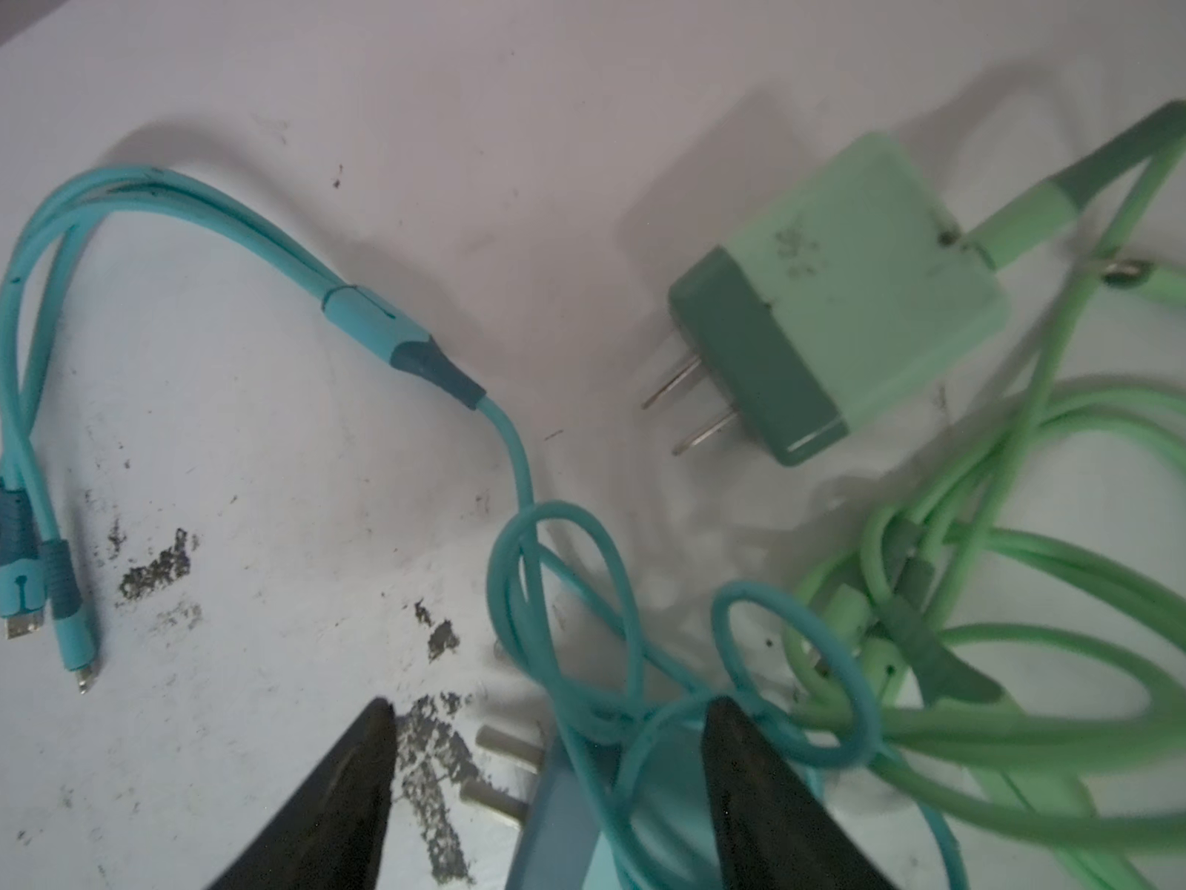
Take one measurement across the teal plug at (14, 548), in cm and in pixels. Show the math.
Physical size ≈ 4.0 cm
Edges: (8, 490), (25, 633)
Size in pixels = sqrt((25 - 8)^2 + (633 - 490)^2) = 144 px
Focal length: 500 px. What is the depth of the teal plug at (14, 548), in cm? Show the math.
Distance from the camera = focal length * physical size / size in pixels = 500 * 4.0 / 144 = 13.9 cm
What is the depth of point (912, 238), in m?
0.085
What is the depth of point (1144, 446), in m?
0.110
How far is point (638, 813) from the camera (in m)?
0.096
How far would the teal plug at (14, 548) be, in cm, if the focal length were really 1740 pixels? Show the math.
Distance from the camera = focal length * physical size / size in pixels = 1740 * 4.0 / 144 = 48.3 cm
